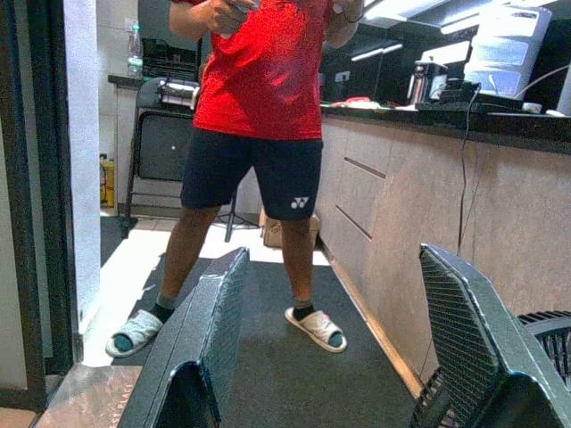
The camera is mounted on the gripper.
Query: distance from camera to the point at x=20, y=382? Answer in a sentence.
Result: The distance between the lens and the point at x=20, y=382 is 866 millimeters.
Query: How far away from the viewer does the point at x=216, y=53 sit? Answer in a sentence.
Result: From the viewpoint of this photo, the point at x=216, y=53 is 996 millimeters away.
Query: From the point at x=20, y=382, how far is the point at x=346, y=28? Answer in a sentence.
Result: The point at x=346, y=28 lies at a distance from the point at x=20, y=382 of about 1244 millimeters.
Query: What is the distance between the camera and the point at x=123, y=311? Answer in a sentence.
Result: From the viewpoint of this photo, the point at x=123, y=311 is 1273 millimeters away.
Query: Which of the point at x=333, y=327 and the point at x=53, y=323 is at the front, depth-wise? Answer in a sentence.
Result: Looking at the point at x=333, y=327 and the point at x=53, y=323, what sits nearer the lens is the point at x=53, y=323.
